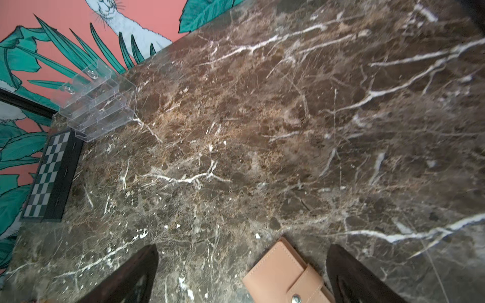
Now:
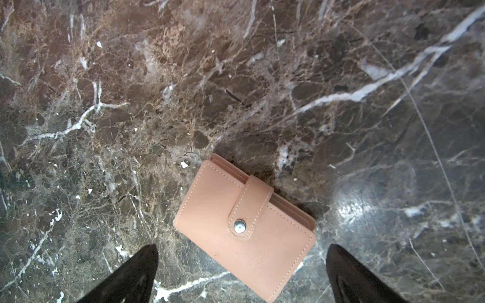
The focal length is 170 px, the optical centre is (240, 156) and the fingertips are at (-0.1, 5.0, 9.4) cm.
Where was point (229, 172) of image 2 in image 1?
[294, 256]
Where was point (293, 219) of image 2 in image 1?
out of view
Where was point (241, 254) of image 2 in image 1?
out of view
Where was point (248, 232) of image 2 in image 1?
out of view
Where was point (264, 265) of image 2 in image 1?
out of view
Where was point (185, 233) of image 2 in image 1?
[250, 291]
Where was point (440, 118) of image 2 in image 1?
[449, 276]
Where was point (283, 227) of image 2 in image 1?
out of view
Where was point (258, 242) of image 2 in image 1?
out of view
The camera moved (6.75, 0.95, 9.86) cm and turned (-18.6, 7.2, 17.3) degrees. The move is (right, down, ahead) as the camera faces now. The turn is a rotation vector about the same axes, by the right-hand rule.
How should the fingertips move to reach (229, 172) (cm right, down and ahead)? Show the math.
Same point in image 1: (294, 256)
Lens distortion: small
With the camera's turn undone = (294, 256) rotated by (18.6, -7.2, -17.3) degrees = (283, 176)
Shift in x = 283 − 229 = 54 px
Pixels from centre = 283 − 240 = 43 px
Depth = (focal length × move right − pixels from centre × move ahead) / shift = (170 × 6.75 − 43 × 9.86) / 54 = (1147.5 − 423.98) / 54 = 723.52 / 54 = 13.4 cm
Right of the camera = (x − centre x) × depth / focal length = (229 − 240) × 13.4 / 170 = -0.9 cm
Down from the camera = (y − centre y) × depth / focal length = (172 − 156) × 13.4 / 170 = 1.3 cm
Offset = (right, down, depth) − fingertips = (-0.9, 1.3, 13.4) − (-0.1, 5.0, 9.4) = (-0.8, -3.7, 4.0) cm
Would the fingertips close on that exact spot? no
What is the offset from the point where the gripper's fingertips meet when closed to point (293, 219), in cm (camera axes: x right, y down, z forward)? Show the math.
Same point in image 1: out of view, so can't triangulate
Estimated depth ≈ 13.0 cm
Right of the camera ≈ 4.0 cm
Down from the camera ≈ 4.4 cm
Offset = (right, down, depth) − fingertips = (4.0, 4.4, 13.0) − (-0.1, 5.0, 9.4) = (4.1, -0.6, 3.6) cm
Would the fingertips close on that exact spot? no
